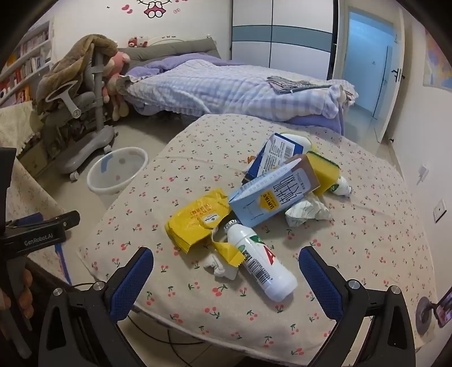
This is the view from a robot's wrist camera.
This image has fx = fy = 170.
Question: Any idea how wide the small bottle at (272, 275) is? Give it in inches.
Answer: 1.4 in, roughly.

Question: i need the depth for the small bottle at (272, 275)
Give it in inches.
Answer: About 6.6 in.

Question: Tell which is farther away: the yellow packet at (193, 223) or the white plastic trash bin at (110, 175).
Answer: Farther: the white plastic trash bin

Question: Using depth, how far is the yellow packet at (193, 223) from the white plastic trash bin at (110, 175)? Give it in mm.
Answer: Straight line: 406 mm.

